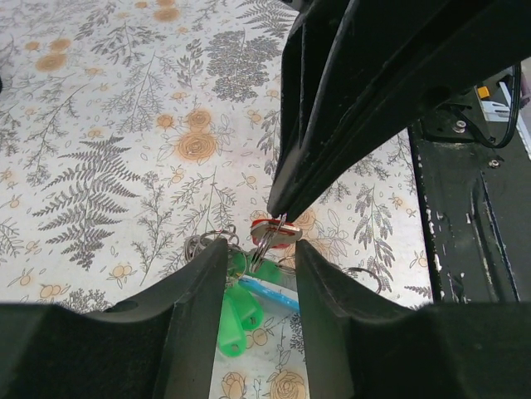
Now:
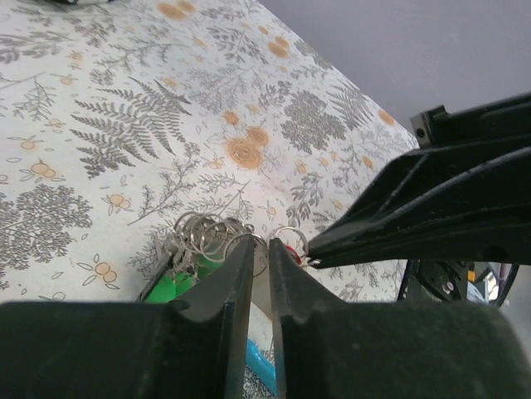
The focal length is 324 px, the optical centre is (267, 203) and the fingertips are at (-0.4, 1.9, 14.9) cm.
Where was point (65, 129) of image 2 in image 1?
[42, 244]
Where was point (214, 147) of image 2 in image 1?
[167, 162]
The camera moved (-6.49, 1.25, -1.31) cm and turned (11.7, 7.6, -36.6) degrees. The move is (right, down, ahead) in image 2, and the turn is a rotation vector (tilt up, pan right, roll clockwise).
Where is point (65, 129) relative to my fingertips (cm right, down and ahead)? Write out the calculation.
Same point in image 1: (42, 244)
Lens distortion: small
With the camera's turn undone = (42, 244) rotated by (-11.7, -7.6, 36.6) degrees = (-25, 141)
Parallax in x = -25 − 65 = -90 px
Pixels from centre = -25 − 267 = -292 px
Depth = (focal length × move right − pixels from centre × move ahead) ÷ parallax = (324 × (-6.49) − (-292) × (-1.31)) ÷ (-90) = (-2102.76 − 382.52) ÷ (-90) = -2485.28 ÷ (-90) = 27.6 cm
Right of the camera ≈ -17.4 cm
Down from the camera ≈ -6.4 cm
Offset = (right, down, depth) − fingertips = (-17.4, -6.4, 27.6) − (-0.4, 1.9, 14.9) = (-17.0, -8.3, 12.7) cm
Between the fingers? no
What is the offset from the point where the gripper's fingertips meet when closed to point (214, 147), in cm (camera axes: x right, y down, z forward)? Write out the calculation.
Same point in image 1: (167, 162)
Lens distortion: small
With the camera's turn undone = (167, 162) rotated by (-11.7, -7.6, 36.6) degrees = (149, 158)
Parallax in x = 149 − 214 = -65 px
Pixels from centre = 149 − 267 = -118 px
Depth = (focal length × move right − pixels from centre × move ahead) ÷ parallax = (324 × (-6.49) − (-118) × (-1.31)) ÷ (-65) = (-2102.76 − 154.58) ÷ (-65) = -2257.34 ÷ (-65) = 34.7 cm
Right of the camera = (x − centre x) × depth ÷ focal length = (214 − 267) × 34.7 ÷ 324 = -5.7 cm
Down from the camera = (y − centre y) × depth ÷ focal length = (147 − 203) × 34.7 ÷ 324 = -6.0 cm
Offset = (right, down, depth) − fingertips = (-5.7, -6.0, 34.7) − (-0.4, 1.9, 14.9) = (-5.3, -7.9, 19.8) cm
Between the fingers? no
